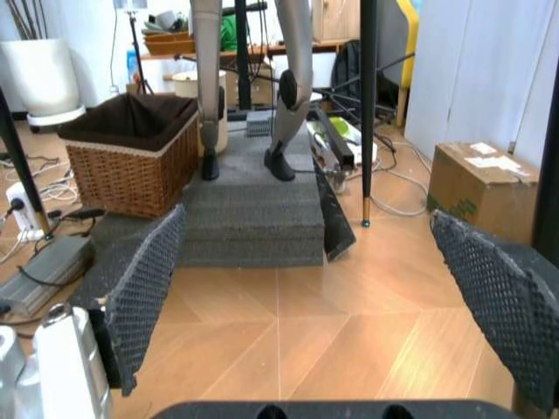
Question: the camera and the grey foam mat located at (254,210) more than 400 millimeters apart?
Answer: yes

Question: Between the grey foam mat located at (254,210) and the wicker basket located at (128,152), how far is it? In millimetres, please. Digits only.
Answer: 398

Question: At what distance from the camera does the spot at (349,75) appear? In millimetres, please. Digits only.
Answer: 2013

